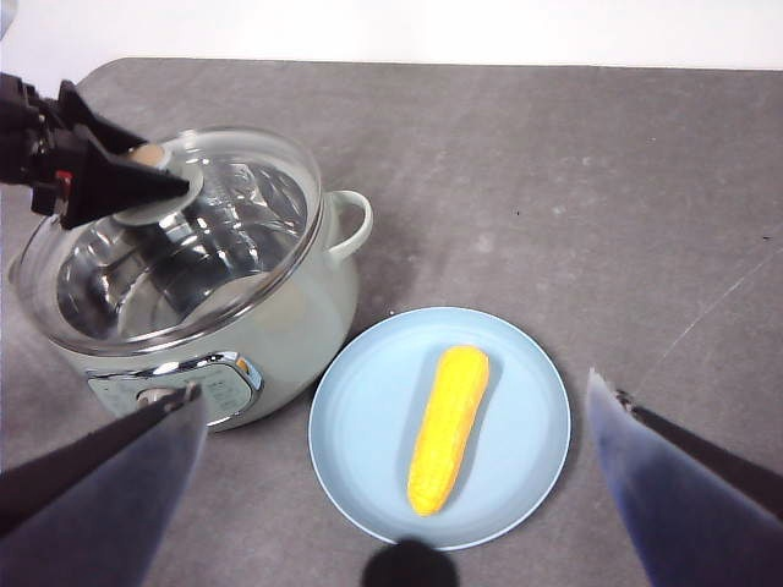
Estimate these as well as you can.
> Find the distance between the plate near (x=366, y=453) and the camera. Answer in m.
0.431 m.
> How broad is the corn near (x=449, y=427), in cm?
3.7 cm.
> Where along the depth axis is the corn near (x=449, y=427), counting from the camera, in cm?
39.8 cm.
